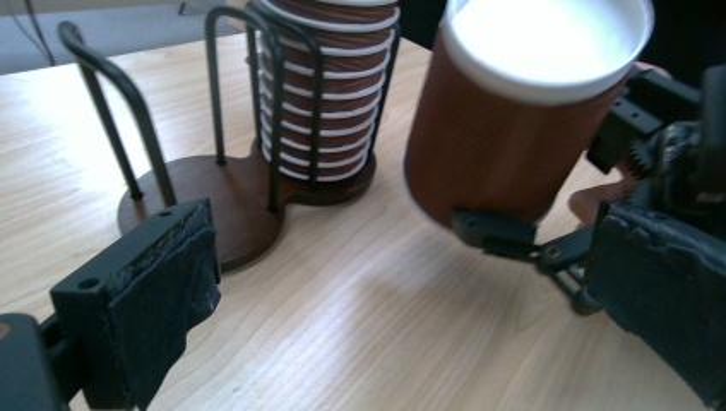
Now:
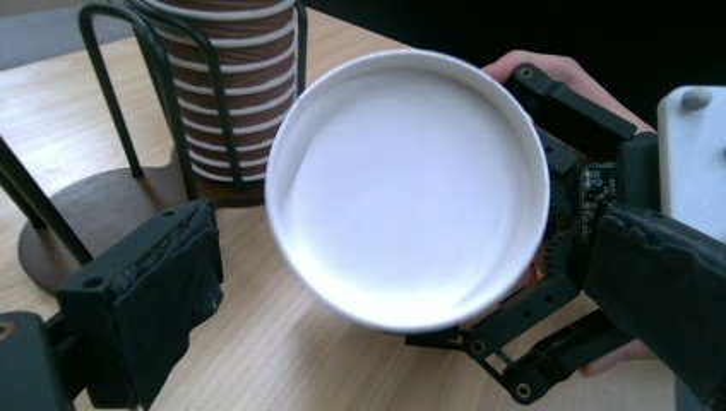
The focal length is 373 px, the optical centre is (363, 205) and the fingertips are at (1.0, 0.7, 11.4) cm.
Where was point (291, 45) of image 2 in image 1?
[384, 61]
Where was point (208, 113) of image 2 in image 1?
[301, 114]
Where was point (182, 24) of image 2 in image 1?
[299, 31]
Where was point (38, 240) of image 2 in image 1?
[134, 209]
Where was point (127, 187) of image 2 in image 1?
[209, 173]
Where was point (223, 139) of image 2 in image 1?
[309, 139]
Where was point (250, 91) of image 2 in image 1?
[343, 97]
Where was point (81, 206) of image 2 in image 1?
[169, 185]
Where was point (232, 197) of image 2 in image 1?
[304, 195]
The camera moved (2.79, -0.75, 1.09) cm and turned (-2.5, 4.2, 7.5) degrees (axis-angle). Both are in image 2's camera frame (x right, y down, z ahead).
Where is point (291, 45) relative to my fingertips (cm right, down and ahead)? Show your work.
Same point in image 1: (384, 61)
Lens distortion: small
With the camera's turn undone = (384, 61) rotated by (2.5, -4.2, -7.5) degrees = (336, 42)
Shift in x = 336 - 291 = 45 px
Pixels from centre = 336 - 363 = -27 px
Depth = (focal length * move right - pixels from centre * move ahead) / shift = (373 * 2.79 - (-27) * 1.09) / 45 = (1040.67 - (-29.43)) / 45 = 1070.1 / 45 = 23.8 cm
Right of the camera = (x - centre x) * depth / focal length = (291 - 363) * 23.8 / 373 = -4.6 cm
Down from the camera = (y - centre y) * depth / focal length = (45 - 205) * 23.8 / 373 = -10.2 cm
From the fingertips = (right, down, depth) - fingertips = (-4.6, -10.2, 23.8) - (1.0, 0.7, 11.4) = (-5.6, -10.9, 12.4) cm
Between the fingers? no
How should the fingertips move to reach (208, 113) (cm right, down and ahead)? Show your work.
Same point in image 1: (301, 114)
Lens distortion: small
With the camera's turn undone = (301, 114) rotated by (2.5, -4.2, -7.5) degrees = (259, 106)
Shift in x = 259 - 208 = 51 px
Pixels from centre = 259 - 363 = -104 px
Depth = (focal length * move right - pixels from centre * move ahead) / shift = (373 * 2.79 - (-104) * 1.09) / 51 = (1040.67 - (-113.36)) / 51 = 1154.03 / 51 = 22.6 cm
Right of the camera = (x - centre x) * depth / focal length = (208 - 363) * 22.6 / 373 = -9.4 cm
Down from the camera = (y - centre y) * depth / focal length = (113 - 205) * 22.6 / 373 = -5.6 cm
From the fingertips = (right, down, depth) - fingertips = (-9.4, -5.6, 22.6) - (1.0, 0.7, 11.4) = (-10.4, -6.3, 11.2) cm
Between the fingers? no
